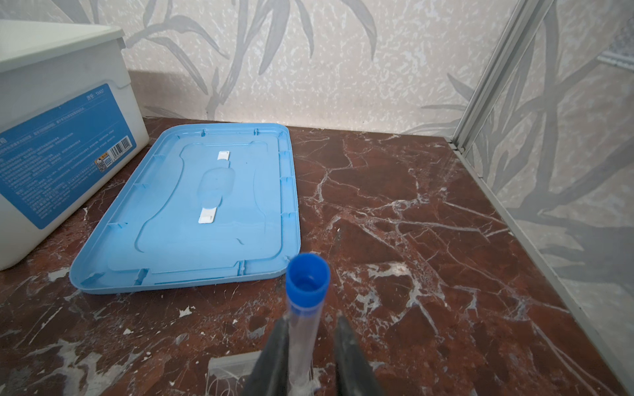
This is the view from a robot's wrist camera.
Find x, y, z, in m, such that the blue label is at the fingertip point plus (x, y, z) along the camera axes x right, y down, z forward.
(-0.307, -0.110, 0.185)
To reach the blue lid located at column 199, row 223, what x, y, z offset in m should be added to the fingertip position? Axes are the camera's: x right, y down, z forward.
(-0.144, -0.021, 0.202)
